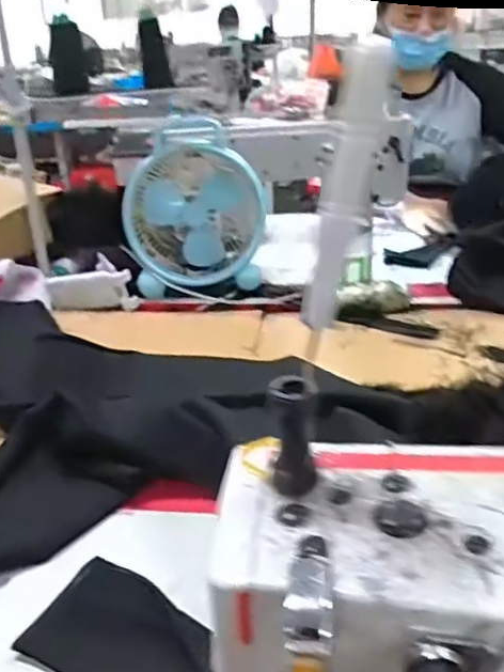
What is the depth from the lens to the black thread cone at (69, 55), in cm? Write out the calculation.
Edges: (62, 14), (72, 96)
Actual size parallel to the image plane ~ 12.0 cm
Apparent size = sqrt((72 - 62)**2 + (96 - 14)**2) = 83 px
Focal length ~ 650 px
Distance from the camera = focal length * actual size / apparent size = 650 * 12.0 / 83 = 94.0 cm
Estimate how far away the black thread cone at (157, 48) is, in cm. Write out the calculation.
Edges: (144, 8), (160, 88)
Actual size parallel to the image plane ~ 11.3 cm
Apparent size = sqrt((160 - 144)**2 + (88 - 8)**2) = 82 px
Distance from the camera = focal length * actual size / apparent size = 650 * 11.3 / 82 = 89.6 cm
